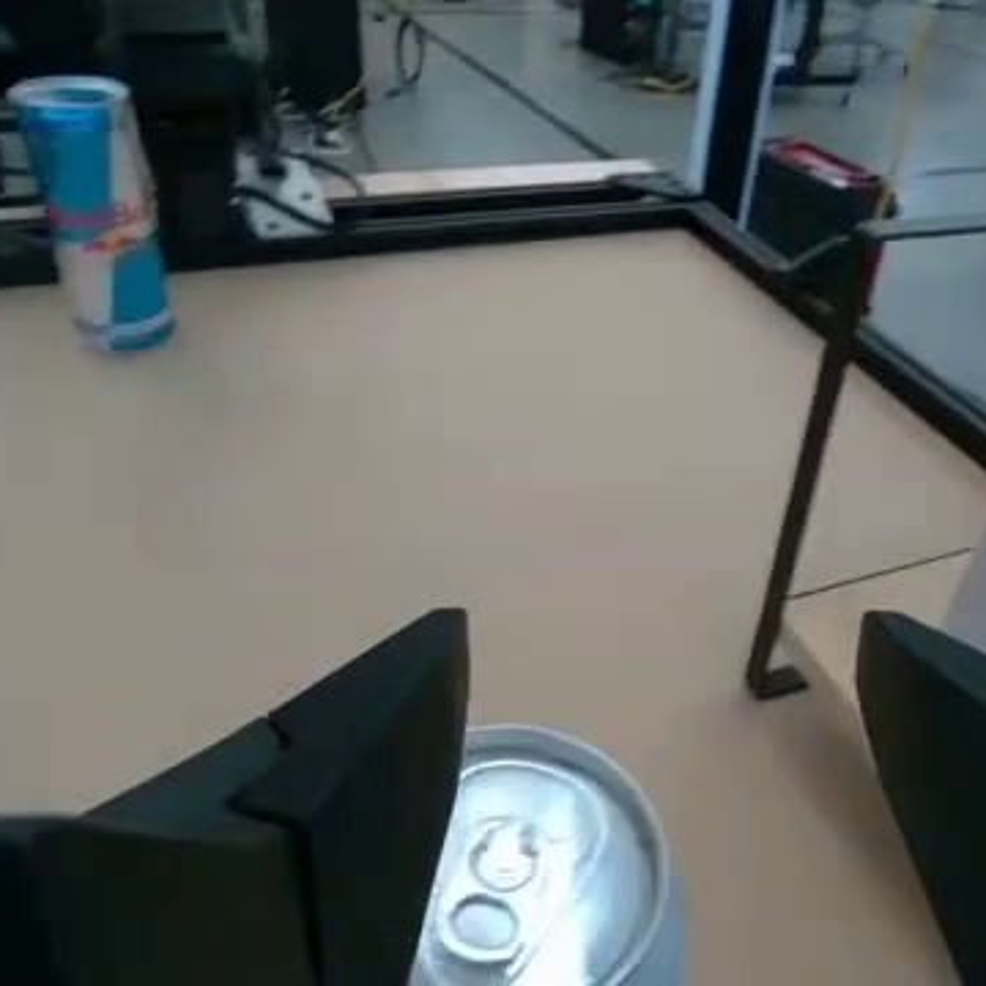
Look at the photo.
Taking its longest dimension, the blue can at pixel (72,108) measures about 0.141 m.
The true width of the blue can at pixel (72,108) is 0.051 m.
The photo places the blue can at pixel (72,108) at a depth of 0.429 m.
